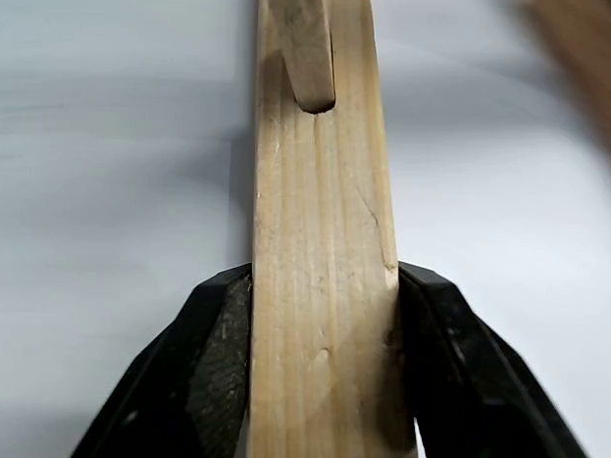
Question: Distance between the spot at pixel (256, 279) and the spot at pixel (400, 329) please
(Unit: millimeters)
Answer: 40 mm

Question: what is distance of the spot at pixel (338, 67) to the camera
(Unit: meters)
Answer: About 0.101 m.

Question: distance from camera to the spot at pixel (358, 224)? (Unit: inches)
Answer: I'd say 3.3 in.

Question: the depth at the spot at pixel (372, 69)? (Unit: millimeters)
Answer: The spot at pixel (372, 69) sits about 101 mm away.

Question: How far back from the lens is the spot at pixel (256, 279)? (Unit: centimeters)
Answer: I'd say 8.0 cm.

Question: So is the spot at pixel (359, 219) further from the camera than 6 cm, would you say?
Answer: yes

